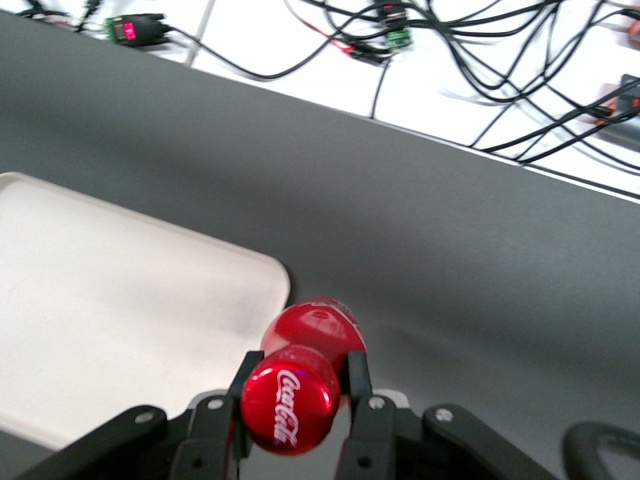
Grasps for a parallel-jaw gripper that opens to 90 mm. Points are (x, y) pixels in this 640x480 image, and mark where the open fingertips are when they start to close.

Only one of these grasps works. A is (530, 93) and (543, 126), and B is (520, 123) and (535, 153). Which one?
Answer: B

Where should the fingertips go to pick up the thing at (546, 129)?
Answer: [[530, 124], [539, 148]]

